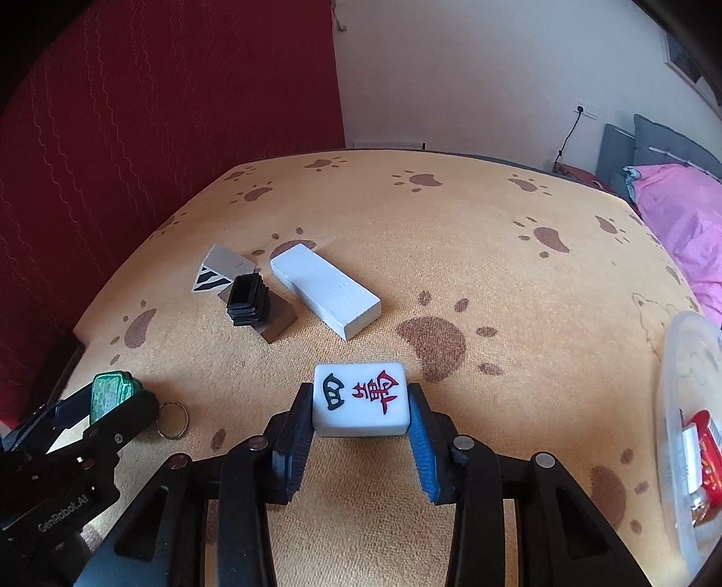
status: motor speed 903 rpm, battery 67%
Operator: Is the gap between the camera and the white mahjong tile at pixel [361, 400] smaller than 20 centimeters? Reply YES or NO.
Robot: YES
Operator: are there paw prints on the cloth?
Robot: yes, there are brown paw prints all over it.
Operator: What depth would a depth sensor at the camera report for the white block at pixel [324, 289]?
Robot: about 17.4 centimeters
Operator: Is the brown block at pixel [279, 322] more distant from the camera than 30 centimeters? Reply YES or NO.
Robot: NO
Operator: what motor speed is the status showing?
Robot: the motor speed is 903 rpm.
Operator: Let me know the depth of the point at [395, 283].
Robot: about 19.3 centimeters
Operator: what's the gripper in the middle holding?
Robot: it's holding a white mahjong tile with black and red characters on it.
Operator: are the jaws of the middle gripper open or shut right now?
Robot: they're partly closed, gripping something between them.
